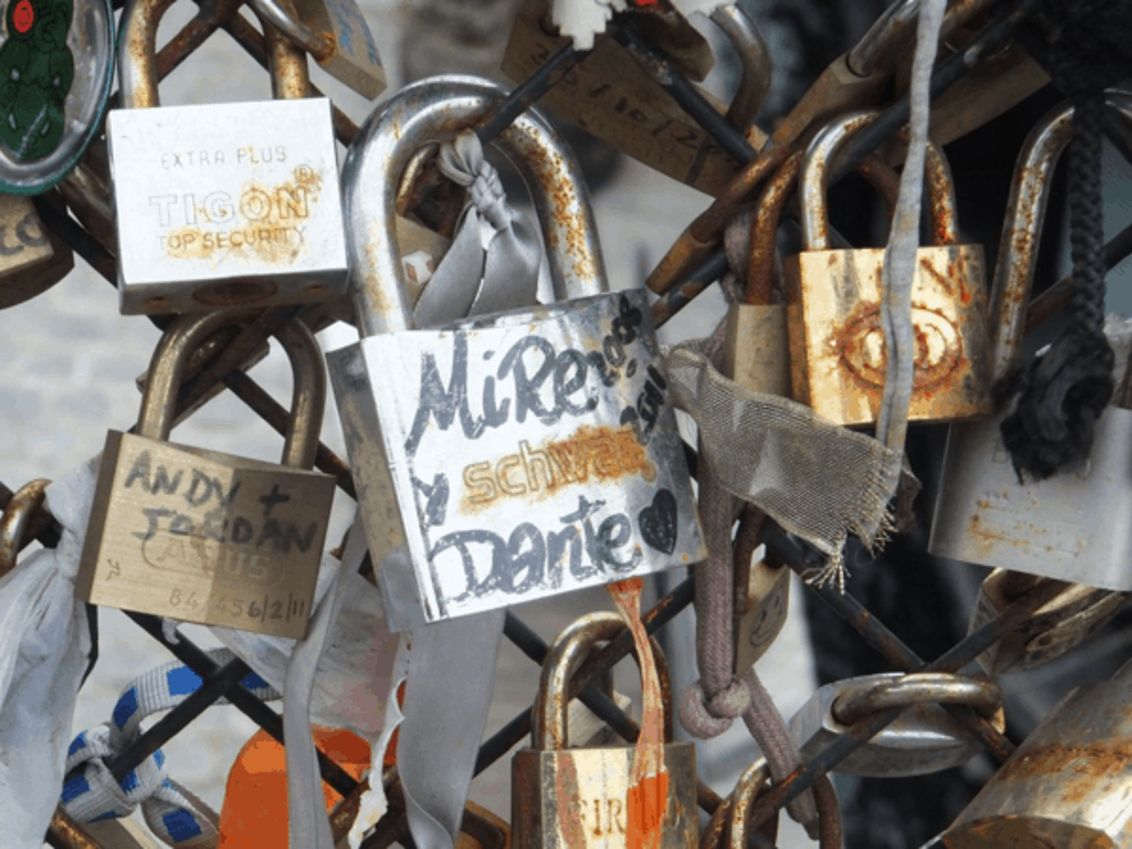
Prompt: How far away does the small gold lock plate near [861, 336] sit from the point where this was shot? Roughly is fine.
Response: 38 cm

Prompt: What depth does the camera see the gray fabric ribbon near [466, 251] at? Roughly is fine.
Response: 39 cm

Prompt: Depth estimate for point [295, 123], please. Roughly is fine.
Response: 38 cm

